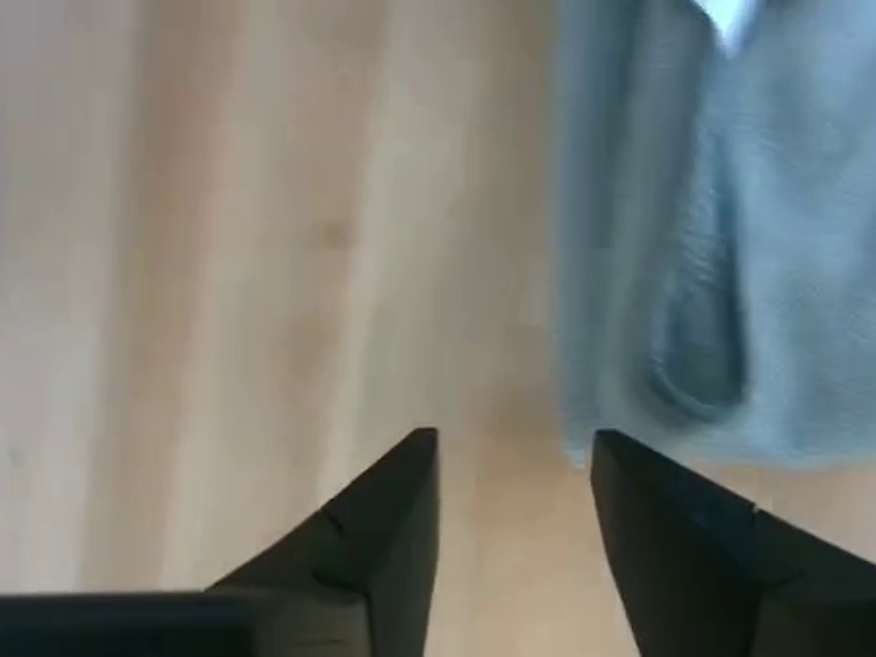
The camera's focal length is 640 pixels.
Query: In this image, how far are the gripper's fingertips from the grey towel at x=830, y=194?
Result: The fingertips are 100 mm from the grey towel at x=830, y=194.
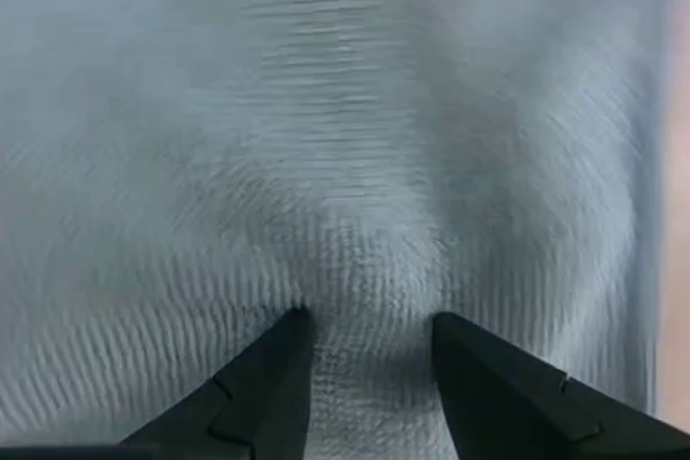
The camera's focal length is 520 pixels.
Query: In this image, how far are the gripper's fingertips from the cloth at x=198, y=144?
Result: The fingertips are 54 mm from the cloth at x=198, y=144.
